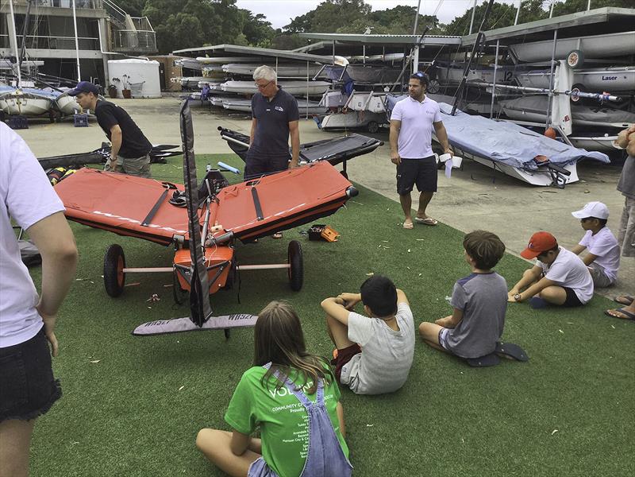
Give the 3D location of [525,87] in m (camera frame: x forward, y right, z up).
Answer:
(11.70, 4.79, 3.49)

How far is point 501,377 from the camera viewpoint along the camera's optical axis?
132 inches

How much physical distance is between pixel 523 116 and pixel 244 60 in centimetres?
1225

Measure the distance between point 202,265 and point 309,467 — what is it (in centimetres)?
167

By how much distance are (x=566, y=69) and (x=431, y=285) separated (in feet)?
25.3

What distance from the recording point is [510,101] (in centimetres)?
1216

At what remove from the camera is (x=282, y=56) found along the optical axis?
1805cm

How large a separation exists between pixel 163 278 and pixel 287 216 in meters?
1.55

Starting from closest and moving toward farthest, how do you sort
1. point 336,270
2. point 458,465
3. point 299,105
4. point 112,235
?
1. point 458,465
2. point 336,270
3. point 112,235
4. point 299,105

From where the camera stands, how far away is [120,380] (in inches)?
128

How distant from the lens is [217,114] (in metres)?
21.6

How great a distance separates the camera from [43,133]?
48.5ft

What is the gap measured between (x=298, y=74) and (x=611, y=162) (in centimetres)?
1194

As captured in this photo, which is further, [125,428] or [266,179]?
[266,179]

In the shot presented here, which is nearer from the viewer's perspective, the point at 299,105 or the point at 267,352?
the point at 267,352

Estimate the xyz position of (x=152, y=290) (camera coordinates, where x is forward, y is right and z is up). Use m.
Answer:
(4.61, -1.49, -0.47)

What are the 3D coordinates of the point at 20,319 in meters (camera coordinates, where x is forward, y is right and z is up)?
(1.54, -0.90, -0.25)

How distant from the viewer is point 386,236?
6195 mm

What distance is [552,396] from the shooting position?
10.3 feet

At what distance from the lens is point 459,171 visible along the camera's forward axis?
410 inches

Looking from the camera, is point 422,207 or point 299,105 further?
point 299,105

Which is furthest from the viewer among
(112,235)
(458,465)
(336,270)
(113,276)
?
(112,235)

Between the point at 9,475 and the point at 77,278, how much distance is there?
3497mm
